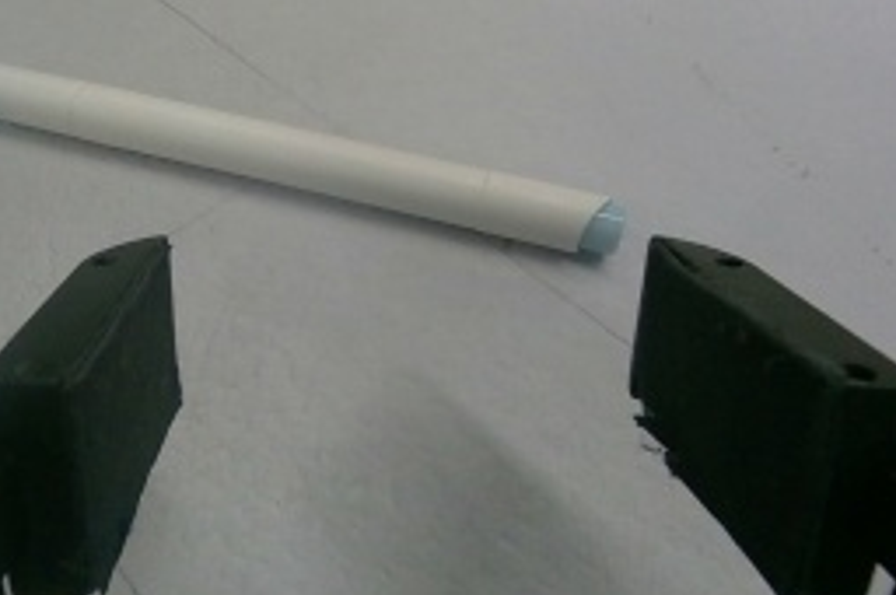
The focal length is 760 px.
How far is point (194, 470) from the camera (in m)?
0.127
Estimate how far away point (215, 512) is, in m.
0.123
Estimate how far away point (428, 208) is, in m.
0.158
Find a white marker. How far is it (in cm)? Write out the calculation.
Position in the image: (288, 155)
Opposite edges: (286, 186), (299, 131)
Size in the image = √((299 - 286)² + (186 - 131)²) = 57 px
Actual size ≈ 1.2 cm
Depth = focal length × actual size / size in the image = 760 × 1.2 / 57 = 16.0 cm
